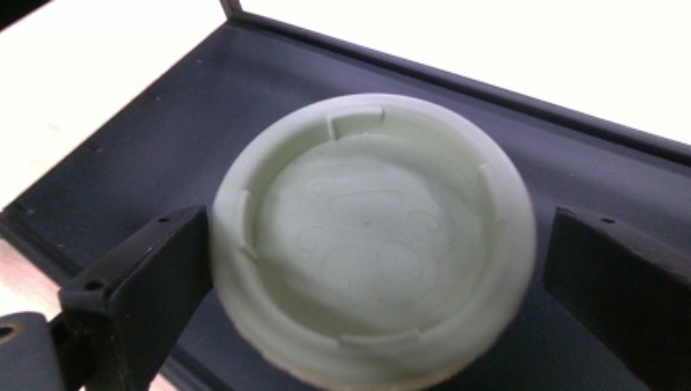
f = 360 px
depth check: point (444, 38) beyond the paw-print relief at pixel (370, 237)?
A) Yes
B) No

A

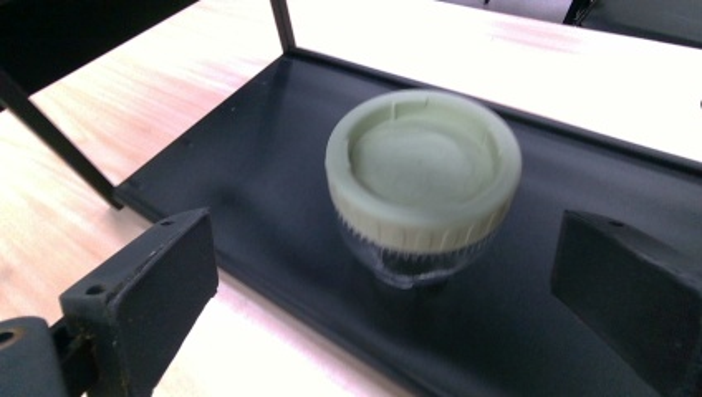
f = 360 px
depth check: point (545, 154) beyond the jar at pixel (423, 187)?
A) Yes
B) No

A

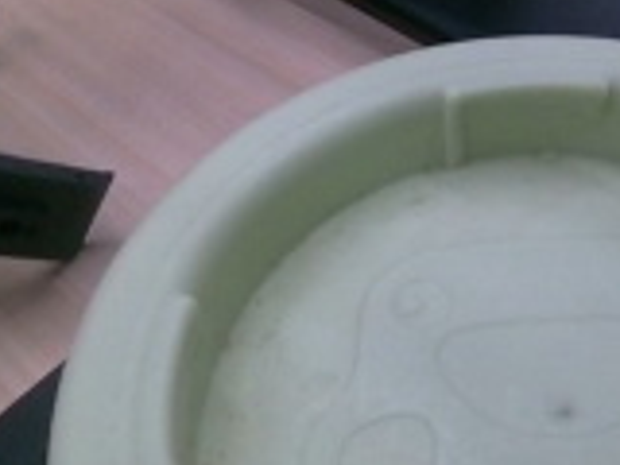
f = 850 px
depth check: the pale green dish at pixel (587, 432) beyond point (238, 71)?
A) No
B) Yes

A

